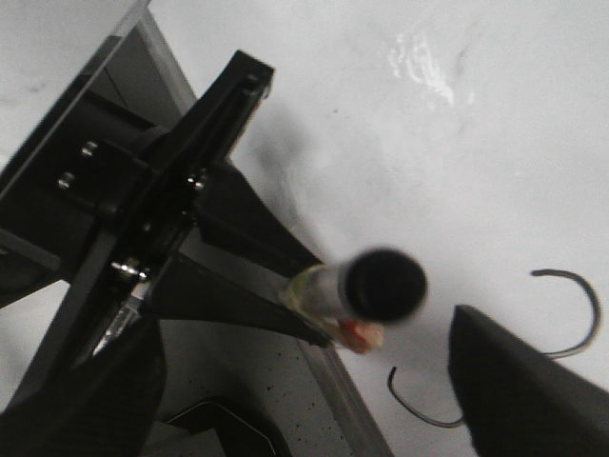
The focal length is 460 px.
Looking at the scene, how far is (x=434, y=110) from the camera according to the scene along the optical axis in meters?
0.22

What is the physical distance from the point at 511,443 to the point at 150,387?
75 mm

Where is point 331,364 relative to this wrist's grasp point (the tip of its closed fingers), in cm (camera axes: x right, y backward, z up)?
(1.2, -13.9, -4.8)

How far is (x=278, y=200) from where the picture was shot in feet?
0.95

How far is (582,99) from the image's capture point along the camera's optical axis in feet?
0.58

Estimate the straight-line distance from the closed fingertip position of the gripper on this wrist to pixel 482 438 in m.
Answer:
0.04

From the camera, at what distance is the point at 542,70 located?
0.616 feet

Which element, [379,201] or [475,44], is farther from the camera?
[379,201]

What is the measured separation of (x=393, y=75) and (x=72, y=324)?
0.590 ft

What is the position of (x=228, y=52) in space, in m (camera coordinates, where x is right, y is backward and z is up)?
(-0.056, -0.331, 0.117)

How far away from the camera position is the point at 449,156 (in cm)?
21.3

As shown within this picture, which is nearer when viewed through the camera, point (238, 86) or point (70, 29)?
point (70, 29)

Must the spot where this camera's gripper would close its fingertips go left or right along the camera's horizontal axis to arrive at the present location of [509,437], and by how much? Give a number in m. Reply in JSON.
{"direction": "right", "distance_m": 0.037}

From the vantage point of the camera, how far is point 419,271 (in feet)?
0.33

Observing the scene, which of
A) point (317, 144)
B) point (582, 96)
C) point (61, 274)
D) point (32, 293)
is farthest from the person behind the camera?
point (32, 293)

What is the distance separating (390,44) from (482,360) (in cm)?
18.3

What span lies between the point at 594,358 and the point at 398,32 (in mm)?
168

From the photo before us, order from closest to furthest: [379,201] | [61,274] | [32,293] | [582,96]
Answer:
1. [61,274]
2. [582,96]
3. [379,201]
4. [32,293]

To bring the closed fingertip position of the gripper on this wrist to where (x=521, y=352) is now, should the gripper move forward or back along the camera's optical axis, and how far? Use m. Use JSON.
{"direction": "back", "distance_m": 0.028}

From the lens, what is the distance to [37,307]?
40.1 centimetres

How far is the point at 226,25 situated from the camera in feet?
1.10

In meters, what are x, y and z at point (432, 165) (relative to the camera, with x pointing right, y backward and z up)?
(0.058, -0.219, 0.025)

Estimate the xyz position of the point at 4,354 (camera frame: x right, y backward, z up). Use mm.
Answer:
(-254, -393, -114)

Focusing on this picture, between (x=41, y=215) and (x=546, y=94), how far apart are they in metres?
0.19

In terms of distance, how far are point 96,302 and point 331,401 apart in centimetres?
14.7

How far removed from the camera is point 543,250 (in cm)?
18.6
